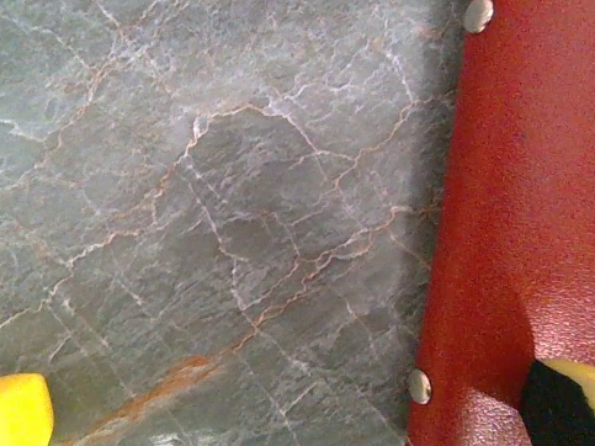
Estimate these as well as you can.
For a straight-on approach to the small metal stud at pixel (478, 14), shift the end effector 1.4 in right and 2.6 in up.
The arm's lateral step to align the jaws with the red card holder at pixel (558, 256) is 1.9 in right.
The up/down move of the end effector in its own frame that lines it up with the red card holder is 1.0 in up.
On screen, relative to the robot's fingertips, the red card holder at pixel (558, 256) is higher.
